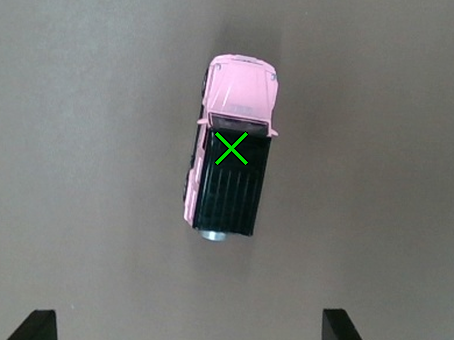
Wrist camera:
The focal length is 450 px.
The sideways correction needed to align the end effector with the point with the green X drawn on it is 18 millimeters right.
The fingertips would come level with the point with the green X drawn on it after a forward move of 140 millimeters.
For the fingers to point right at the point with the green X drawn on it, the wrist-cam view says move up.
